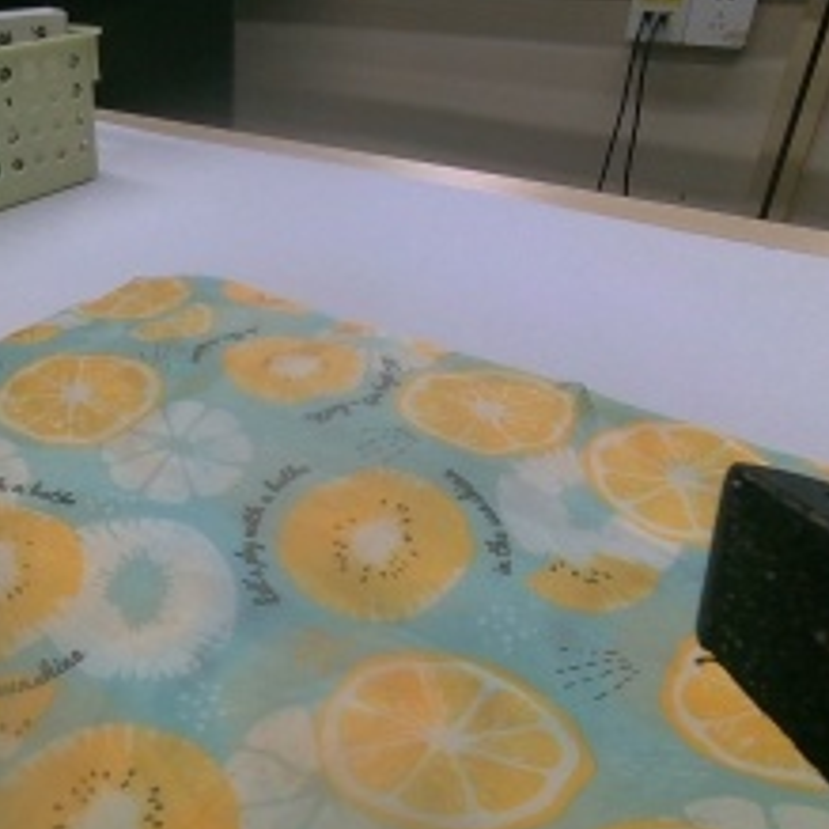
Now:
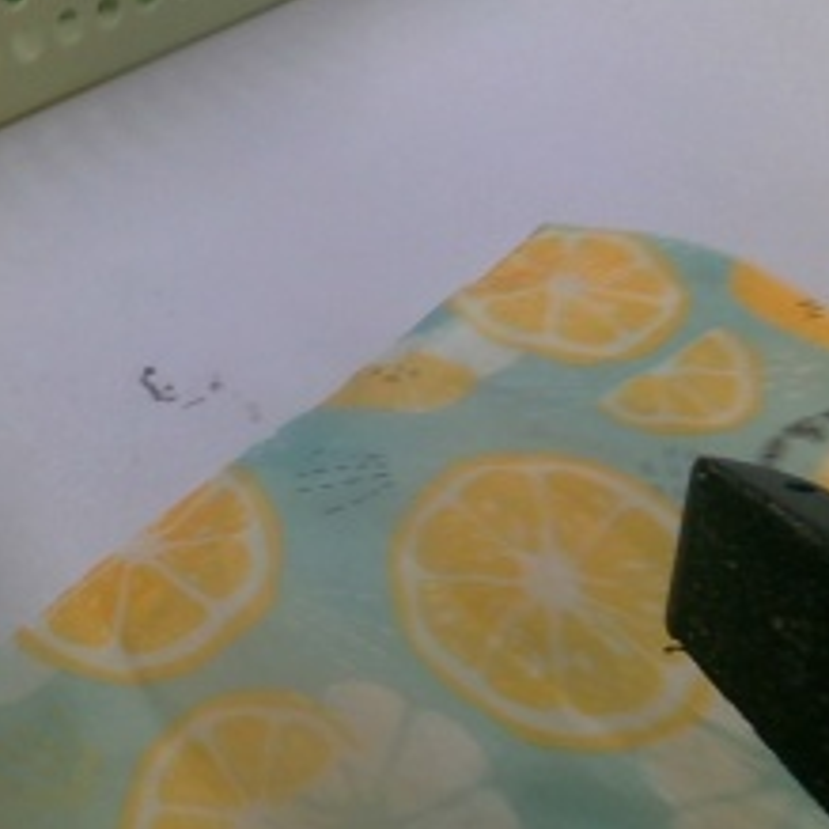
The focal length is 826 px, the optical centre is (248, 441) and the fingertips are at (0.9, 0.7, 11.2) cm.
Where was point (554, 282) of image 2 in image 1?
[126, 296]
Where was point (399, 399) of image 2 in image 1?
[21, 340]
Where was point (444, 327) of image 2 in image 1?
[57, 316]
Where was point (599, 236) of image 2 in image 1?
[161, 279]
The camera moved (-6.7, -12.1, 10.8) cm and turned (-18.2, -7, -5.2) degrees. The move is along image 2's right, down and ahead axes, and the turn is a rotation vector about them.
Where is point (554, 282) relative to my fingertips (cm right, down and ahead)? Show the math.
Match in image 1: (126, 296)
Lens distortion: small
Without the rotation = (126, 296) rotated by (18.2, 7, 5.2) degrees = (248, -5)
Parallax in x = 248 − 554 = -306 px
Pixels from centre = 248 − 248 = 0 px
Depth = (focal length × move right − pixels from centre × move ahead) / parallax = (826 × (-6.7) − 0 × 10.8) / (-306) = (-5534.2 − 0) / (-306) = -5534.2 / (-306) = 18.1 cm
Right of the camera = (x − centre x) × depth / focal length = (554 − 248) × 18.1 / 826 = 6.7 cm
Down from the camera = (y − centre y) × depth / focal length = (282 − 441) × 18.1 / 826 = -3.5 cm
Offset = (right, down, depth) − fingertips = (6.7, -3.5, 18.1) − (0.9, 0.7, 11.2) = (5.8, -4.2, 6.9) cm
Would closing now pinch that exact spot? no
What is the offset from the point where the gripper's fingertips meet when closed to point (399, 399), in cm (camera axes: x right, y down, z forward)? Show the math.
Match in image 1: (21, 340)
Lens distortion: small
Without the rotation = (21, 340) rotated by (18.2, 7, 5.2) degrees = (134, 42)
Parallax in y = 42 − 399 = -357 px
Pixels from centre = 42 − 441 = -399 px
Depth = (focal length × move down − pixels from centre × move ahead) / parallax = (826 × (-12.1) − (-399) × 10.8) / (-357) = (-9994.6 − (-4309.2)) / (-357) = -5685.4 / (-357) = 15.9 cm
Right of the camera = (x − centre x) × depth / focal length = (399 − 248) × 15.9 / 826 = 2.9 cm
Down from the camera = (y − centre y) × depth / focal length = (399 − 441) × 15.9 / 826 = -0.8 cm
Offset = (right, down, depth) − fingertips = (2.9, -0.8, 15.9) − (0.9, 0.7, 11.2) = (2.0, -1.5, 4.7) cm
Would closing now pinch that exact spot? no
